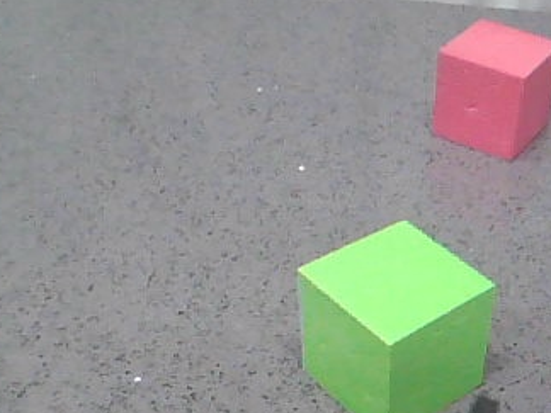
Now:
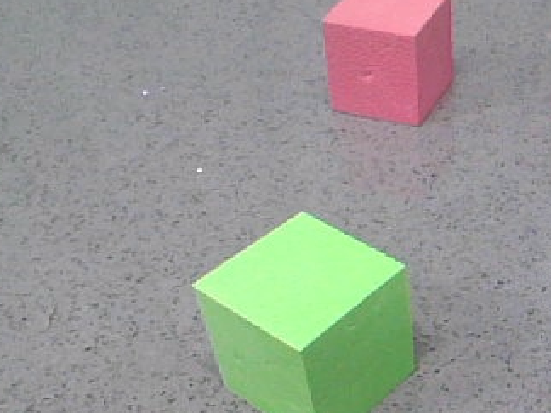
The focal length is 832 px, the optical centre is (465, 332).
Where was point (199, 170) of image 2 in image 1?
[301, 168]
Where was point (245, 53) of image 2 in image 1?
[356, 68]
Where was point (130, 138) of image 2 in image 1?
[240, 128]
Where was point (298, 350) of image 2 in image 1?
[388, 345]
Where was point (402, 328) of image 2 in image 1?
[479, 343]
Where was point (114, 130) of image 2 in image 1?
[227, 118]
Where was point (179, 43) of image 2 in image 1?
[296, 49]
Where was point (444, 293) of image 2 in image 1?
[517, 319]
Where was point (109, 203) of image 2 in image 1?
[215, 184]
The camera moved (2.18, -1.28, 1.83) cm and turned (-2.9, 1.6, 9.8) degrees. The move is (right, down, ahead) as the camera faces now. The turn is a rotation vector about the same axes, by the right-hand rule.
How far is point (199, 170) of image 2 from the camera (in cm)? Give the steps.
Same point in image 1: (301, 168)
Lens distortion: small
Without the rotation = (301, 168) rotated by (2.9, -1.6, -9.8) degrees = (245, 156)
Shift in x = 245 - 199 = 46 px
Pixels from centre = 245 - 465 = -220 px
Depth = (focal length · move right - pixels from centre · move ahead) / shift = (832 · 2.18 - (-220) · 1.83) / 46 = (1813.76 - (-402.6)) / 46 = 2216.36 / 46 = 48.2 cm
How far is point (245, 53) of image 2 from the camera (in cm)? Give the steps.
Same point in image 1: (356, 68)
Lens distortion: small
Without the rotation = (356, 68) rotated by (2.9, -1.6, -9.8) degrees = (282, 45)
Shift in x = 282 - 245 = 37 px
Pixels from centre = 282 - 465 = -183 px
Depth = (focal length · move right - pixels from centre · move ahead) / shift = (832 · 2.18 - (-183) · 1.83) / 37 = (1813.76 - (-334.89)) / 37 = 2148.65 / 37 = 58.1 cm
